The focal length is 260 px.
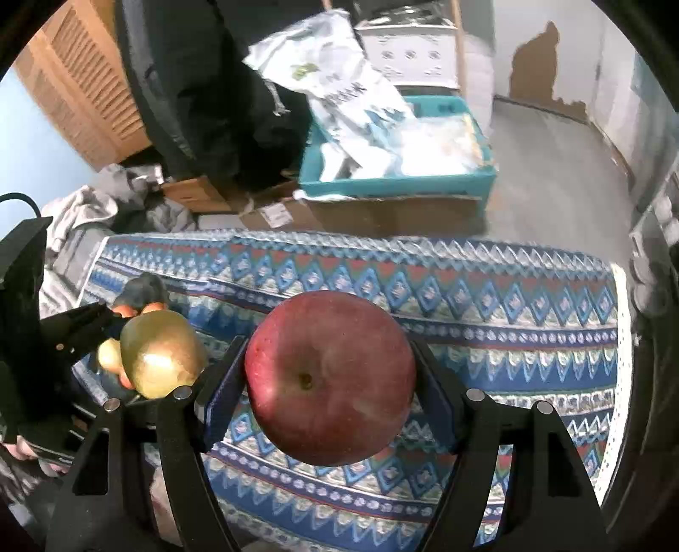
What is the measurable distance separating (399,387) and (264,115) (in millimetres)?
618

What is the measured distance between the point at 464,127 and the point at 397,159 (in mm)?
145

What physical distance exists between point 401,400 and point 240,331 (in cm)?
27.5

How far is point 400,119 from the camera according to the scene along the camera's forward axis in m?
0.449

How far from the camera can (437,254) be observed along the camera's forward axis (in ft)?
0.935

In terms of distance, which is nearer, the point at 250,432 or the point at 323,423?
the point at 323,423

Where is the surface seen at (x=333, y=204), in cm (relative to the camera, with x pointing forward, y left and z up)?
(47.6, -1.0, 13.0)

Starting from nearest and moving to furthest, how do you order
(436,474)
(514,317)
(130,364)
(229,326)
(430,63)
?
(130,364)
(436,474)
(514,317)
(229,326)
(430,63)

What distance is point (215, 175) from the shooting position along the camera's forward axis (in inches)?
22.35

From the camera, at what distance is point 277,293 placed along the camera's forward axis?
0.335 m

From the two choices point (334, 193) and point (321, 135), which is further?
point (321, 135)

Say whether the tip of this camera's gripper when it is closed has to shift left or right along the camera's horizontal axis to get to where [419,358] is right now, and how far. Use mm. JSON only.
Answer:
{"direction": "right", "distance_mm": 36}

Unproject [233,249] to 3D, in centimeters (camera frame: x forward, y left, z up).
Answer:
(36.3, 13.9, 3.7)

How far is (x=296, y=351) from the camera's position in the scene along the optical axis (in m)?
0.088

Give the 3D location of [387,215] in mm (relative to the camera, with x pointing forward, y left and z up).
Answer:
(482, -112, 112)

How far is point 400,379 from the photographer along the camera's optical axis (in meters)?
0.086

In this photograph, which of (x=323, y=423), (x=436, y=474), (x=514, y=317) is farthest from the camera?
(x=514, y=317)

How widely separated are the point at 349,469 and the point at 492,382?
181 millimetres

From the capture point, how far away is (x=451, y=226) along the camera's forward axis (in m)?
0.486

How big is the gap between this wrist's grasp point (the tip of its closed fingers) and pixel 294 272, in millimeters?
218

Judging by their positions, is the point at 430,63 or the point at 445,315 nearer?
the point at 445,315

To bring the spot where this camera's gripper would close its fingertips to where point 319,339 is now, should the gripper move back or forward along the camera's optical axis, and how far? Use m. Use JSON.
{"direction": "back", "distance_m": 0.042}

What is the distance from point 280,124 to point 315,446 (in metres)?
0.587

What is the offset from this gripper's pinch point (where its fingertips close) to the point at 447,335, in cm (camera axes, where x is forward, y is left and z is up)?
(13.4, -13.1, -3.1)

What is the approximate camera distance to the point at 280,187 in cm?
77.7

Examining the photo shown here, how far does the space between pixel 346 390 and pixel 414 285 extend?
8.96 inches

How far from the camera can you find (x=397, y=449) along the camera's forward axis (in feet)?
0.735
